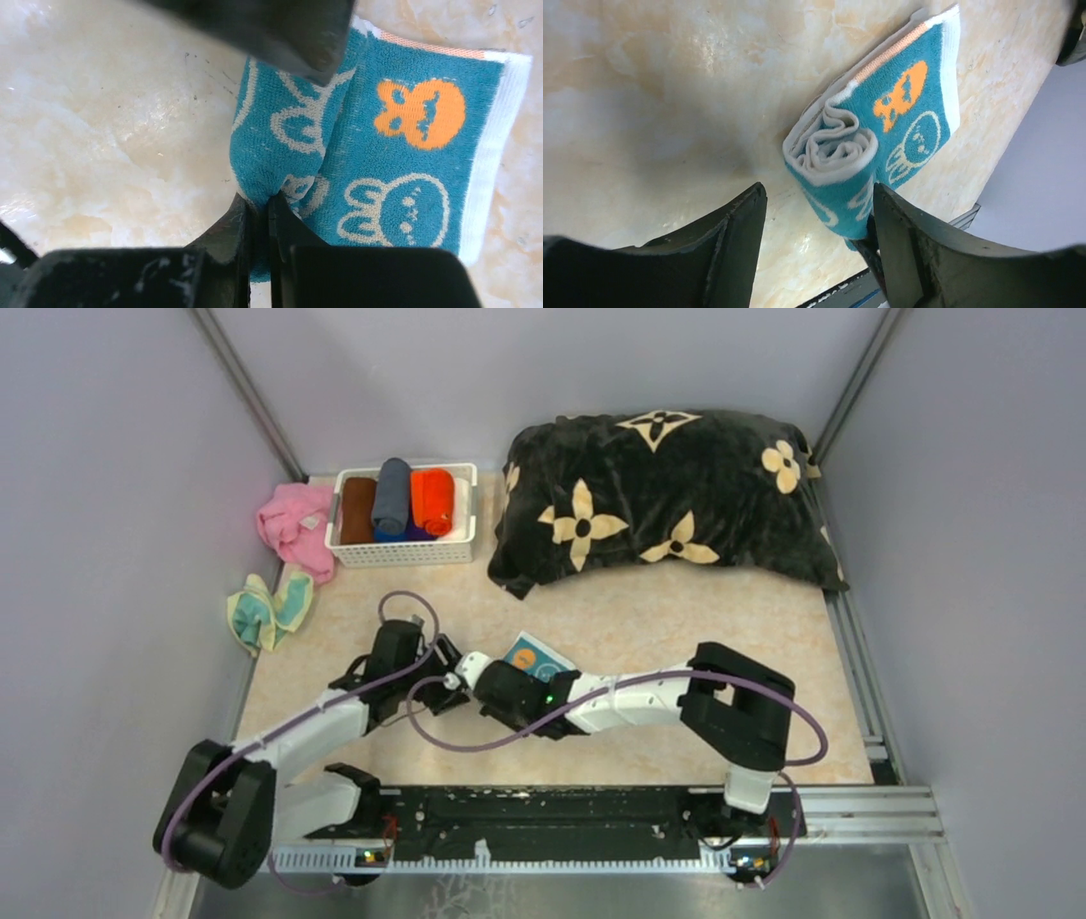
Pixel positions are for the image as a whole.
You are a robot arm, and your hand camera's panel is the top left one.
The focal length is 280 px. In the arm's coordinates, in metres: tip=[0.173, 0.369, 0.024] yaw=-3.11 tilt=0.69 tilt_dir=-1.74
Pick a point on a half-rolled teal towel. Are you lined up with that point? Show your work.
Half-rolled teal towel: at (397, 161)
Going straight down, the gripper lands at: (260, 187)
Error right in the picture ≈ 0.075 m
Error up in the picture ≈ 0.017 m
Picture right, in the arm's axes = (cos(yaw), sin(yaw)) = (cos(-3.11), sin(-3.11)) = (-1.000, -0.032)
Picture up, in the arm's axes = (-sin(yaw), cos(yaw)) = (0.032, -1.000)
Move = error right * picture right + error up * picture up = 0.075 * (-1.000, -0.032) + 0.017 * (0.032, -1.000) = (-0.074, -0.019) m
New position = tip + move = (0.173, 0.369) + (-0.074, -0.019) = (0.099, 0.350) m
Distance to move = sqrt((-0.074)^2 + (-0.019)^2) = 0.076 m
Lined up (within 0.02 m)? 0.076 >= 0.02, so no
